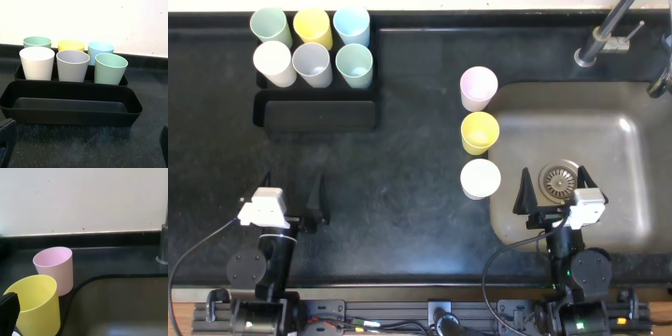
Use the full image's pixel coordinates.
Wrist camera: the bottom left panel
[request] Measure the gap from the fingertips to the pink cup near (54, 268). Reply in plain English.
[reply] 0.199 meters from the fingertips.
